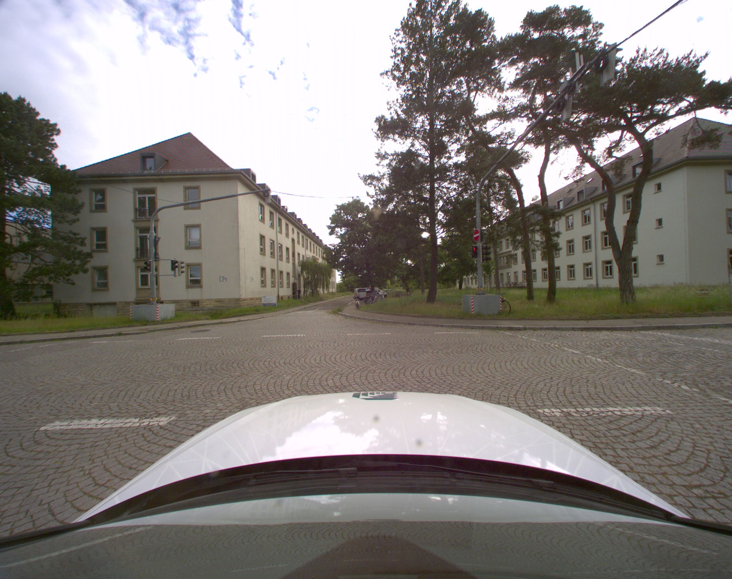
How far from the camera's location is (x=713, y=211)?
957 inches

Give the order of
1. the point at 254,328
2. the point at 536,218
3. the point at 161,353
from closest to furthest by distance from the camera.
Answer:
the point at 161,353 < the point at 254,328 < the point at 536,218

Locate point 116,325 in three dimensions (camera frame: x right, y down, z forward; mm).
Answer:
(-12670, 1840, 13642)

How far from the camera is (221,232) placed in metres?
24.5

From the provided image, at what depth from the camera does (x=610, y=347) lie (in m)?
6.43

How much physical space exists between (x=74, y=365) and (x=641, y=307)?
62.9 ft

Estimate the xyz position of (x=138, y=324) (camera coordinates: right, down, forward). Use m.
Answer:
(-11.99, 1.84, 14.11)

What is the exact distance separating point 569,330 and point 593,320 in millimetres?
2573

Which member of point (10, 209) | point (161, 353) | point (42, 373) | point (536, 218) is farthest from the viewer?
point (10, 209)

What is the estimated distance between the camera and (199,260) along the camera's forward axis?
80.2 ft

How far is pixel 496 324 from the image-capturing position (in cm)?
1054

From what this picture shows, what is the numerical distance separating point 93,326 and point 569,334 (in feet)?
66.2

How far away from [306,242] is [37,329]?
3977 centimetres

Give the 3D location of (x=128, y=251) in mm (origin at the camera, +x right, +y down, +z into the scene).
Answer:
(-21706, -3238, 24454)

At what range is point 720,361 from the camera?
5.05 metres

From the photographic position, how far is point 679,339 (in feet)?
23.3

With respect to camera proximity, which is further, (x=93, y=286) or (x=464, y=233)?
(x=93, y=286)

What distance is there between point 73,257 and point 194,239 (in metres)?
8.26

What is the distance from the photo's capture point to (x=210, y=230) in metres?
24.5

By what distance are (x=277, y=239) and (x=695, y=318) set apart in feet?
114

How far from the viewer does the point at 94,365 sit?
19.8 feet

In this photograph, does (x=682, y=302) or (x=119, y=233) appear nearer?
(x=682, y=302)
